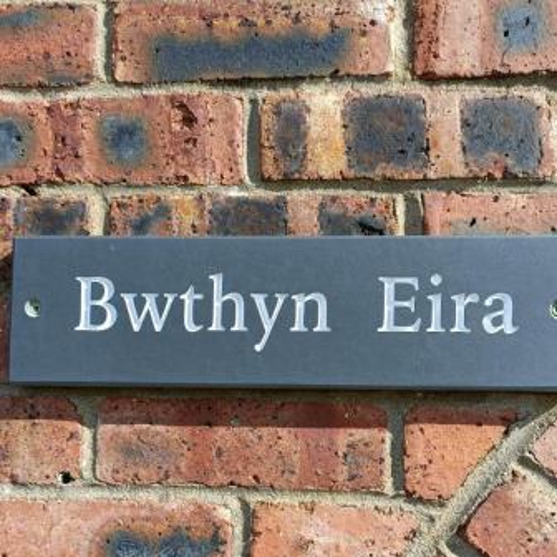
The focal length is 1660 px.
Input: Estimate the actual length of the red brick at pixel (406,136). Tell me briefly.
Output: The real-world length of the red brick at pixel (406,136) comes to approximately 0.21 m.
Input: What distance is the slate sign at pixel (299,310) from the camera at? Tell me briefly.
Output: In camera coordinates, the slate sign at pixel (299,310) has a depth of 1.21 m.
